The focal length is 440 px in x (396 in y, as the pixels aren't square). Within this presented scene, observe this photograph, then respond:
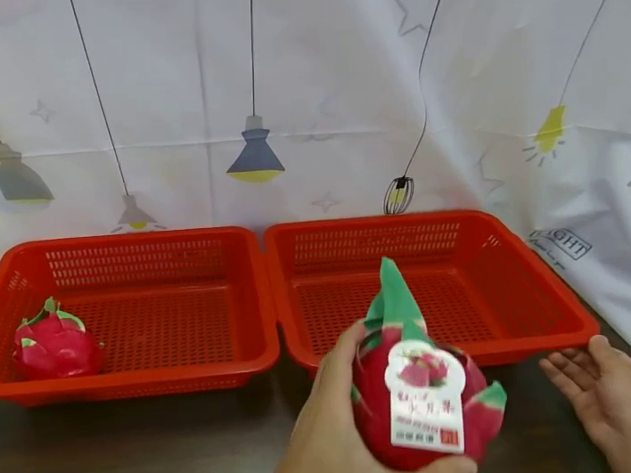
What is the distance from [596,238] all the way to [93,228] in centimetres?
73.2

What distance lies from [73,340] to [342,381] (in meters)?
0.37

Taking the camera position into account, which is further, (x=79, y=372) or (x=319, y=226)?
(x=319, y=226)

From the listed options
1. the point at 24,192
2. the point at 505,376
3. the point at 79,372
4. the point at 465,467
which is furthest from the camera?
the point at 505,376

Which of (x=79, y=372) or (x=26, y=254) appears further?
(x=26, y=254)

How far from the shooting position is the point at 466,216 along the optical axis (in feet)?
2.22

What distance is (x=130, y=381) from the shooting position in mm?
424

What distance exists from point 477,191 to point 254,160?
335mm

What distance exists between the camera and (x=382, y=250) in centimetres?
69.7

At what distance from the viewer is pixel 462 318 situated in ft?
2.13

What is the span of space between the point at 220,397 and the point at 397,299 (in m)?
0.30

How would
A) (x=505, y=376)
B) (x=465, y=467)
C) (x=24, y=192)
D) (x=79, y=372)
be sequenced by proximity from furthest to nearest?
(x=505, y=376) → (x=24, y=192) → (x=79, y=372) → (x=465, y=467)

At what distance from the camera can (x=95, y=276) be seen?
631 millimetres

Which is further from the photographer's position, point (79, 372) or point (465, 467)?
point (79, 372)

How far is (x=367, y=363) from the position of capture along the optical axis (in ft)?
0.97

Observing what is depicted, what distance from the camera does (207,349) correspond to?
1.864 feet

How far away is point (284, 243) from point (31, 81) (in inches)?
14.51

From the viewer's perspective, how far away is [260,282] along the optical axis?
53.8cm

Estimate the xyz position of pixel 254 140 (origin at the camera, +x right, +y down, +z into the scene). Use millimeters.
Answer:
(-77, -132, 548)

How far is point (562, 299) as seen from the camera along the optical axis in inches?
21.84

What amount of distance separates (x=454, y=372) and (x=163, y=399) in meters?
0.39

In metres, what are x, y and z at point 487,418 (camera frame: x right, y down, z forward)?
(0.096, 0.115, 0.258)

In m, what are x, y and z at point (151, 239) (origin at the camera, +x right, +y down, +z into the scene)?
(-0.243, 0.004, 0.625)
